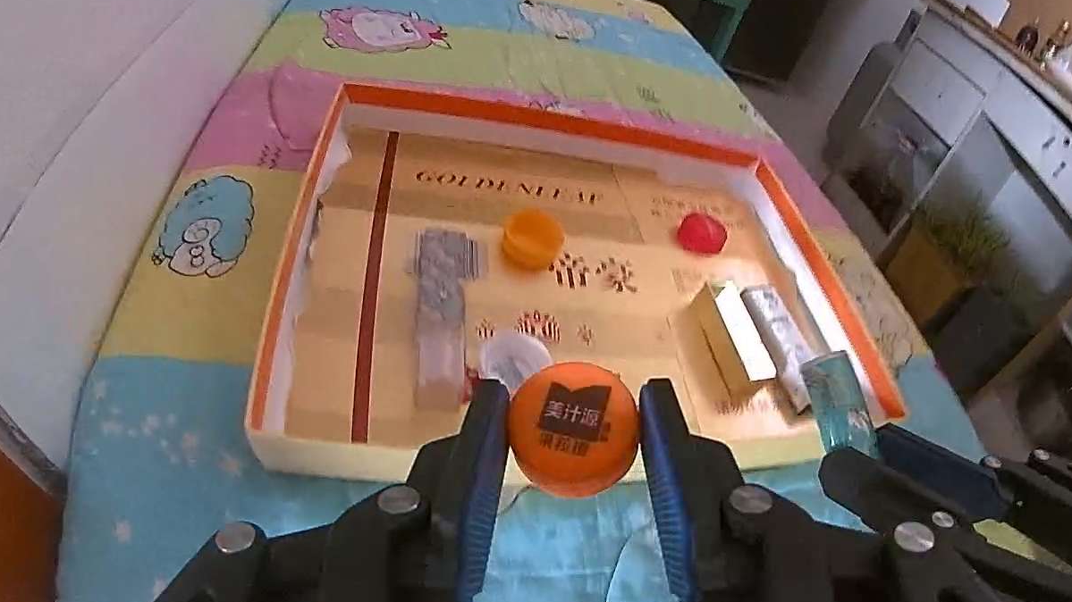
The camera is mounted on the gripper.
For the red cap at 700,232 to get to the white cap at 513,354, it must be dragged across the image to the left.
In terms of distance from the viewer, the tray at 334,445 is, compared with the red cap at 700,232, closer.
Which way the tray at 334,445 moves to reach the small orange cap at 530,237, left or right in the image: right.
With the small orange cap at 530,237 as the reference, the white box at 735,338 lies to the right in the picture.
